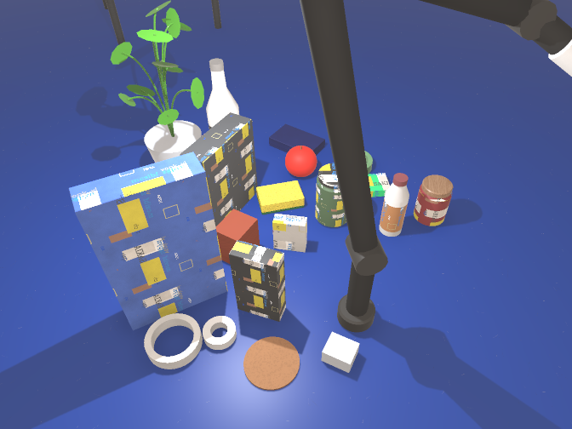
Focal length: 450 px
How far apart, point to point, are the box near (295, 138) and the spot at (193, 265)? 555 millimeters
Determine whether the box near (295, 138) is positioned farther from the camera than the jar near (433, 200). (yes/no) Yes
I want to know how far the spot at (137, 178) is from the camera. 689 millimeters
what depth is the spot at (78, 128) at 1344 millimeters
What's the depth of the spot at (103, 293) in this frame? 925 millimeters
